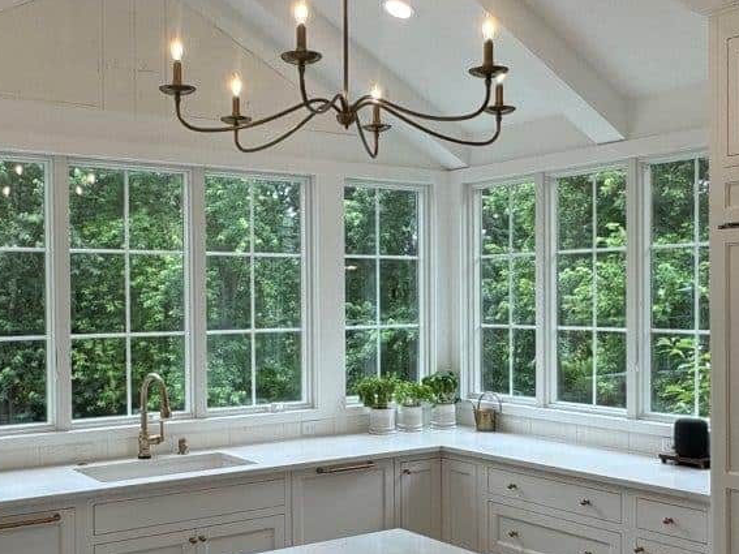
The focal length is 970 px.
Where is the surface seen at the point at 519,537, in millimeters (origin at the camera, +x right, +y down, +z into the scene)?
(647, 1131, 4193)

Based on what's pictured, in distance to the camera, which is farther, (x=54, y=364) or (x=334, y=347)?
(x=334, y=347)

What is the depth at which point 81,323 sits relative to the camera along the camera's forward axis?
14.0 feet

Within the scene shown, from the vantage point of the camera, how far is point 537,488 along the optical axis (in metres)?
4.11

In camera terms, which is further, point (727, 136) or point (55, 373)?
point (55, 373)

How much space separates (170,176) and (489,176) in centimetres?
171

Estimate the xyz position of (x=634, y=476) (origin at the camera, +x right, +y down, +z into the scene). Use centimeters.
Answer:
(102, 77, 376)

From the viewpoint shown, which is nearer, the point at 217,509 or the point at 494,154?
the point at 217,509

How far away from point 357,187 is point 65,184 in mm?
1623

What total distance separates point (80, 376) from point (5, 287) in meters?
0.51

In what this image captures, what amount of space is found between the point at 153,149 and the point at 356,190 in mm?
1236

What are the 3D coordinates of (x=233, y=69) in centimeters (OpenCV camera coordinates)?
(-64, -98, 461)

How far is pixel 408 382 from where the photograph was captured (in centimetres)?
530

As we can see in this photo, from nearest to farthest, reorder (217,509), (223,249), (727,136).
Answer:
(727,136) → (217,509) → (223,249)

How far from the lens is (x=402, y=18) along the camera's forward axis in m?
4.39

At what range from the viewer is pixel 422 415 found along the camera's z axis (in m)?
5.12

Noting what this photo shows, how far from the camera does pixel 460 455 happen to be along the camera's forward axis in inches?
177

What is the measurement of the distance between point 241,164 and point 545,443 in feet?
6.49

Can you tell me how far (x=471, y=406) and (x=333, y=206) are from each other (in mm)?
1329

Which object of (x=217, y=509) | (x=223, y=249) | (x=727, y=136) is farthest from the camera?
(x=223, y=249)

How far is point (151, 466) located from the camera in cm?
420

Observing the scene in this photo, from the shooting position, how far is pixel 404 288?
5.41 metres

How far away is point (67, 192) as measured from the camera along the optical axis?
4194mm
